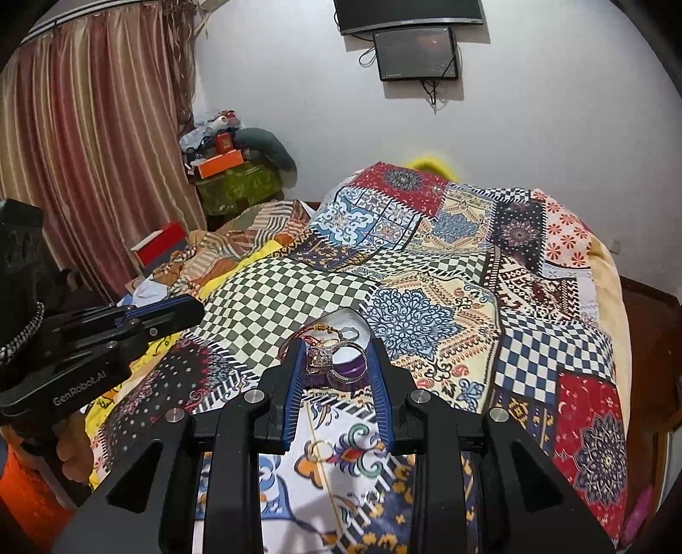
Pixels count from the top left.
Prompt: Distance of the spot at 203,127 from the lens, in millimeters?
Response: Depth: 1501 millimeters.

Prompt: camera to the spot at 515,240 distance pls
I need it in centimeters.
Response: 50.1 centimeters, roughly.

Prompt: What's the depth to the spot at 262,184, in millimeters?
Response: Its depth is about 1609 millimeters.

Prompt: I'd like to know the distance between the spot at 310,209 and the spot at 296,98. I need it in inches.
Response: My estimate is 35.7 inches.

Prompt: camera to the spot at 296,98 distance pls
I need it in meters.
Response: Approximately 1.335 meters.

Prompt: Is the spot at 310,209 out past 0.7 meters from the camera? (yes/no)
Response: yes

